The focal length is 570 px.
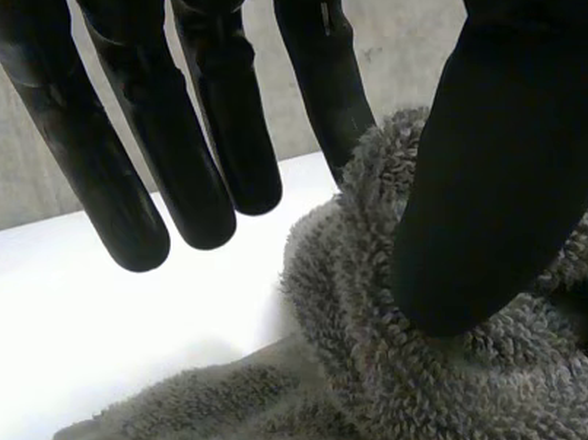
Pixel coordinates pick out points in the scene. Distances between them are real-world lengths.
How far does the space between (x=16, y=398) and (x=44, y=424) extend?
0.033 m

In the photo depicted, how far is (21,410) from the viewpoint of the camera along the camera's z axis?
0.240 metres

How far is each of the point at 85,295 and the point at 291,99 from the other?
1.349 feet

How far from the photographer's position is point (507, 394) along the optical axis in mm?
100

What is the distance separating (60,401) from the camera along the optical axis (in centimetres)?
24.3

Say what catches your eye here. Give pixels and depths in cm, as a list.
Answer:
- towel (490,401): 10.0 cm

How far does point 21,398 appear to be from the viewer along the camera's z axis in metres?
0.249

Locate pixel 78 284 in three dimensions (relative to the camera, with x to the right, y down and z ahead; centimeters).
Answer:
(-14.5, 4.4, 38.2)

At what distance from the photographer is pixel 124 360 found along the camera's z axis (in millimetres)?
270

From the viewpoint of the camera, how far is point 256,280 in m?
0.346

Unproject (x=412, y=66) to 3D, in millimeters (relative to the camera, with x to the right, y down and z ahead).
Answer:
(159, -206, 790)

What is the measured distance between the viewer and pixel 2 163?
0.553 metres

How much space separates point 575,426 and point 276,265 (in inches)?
10.92

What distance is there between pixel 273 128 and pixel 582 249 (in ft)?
2.011

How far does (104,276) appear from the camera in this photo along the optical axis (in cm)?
39.1
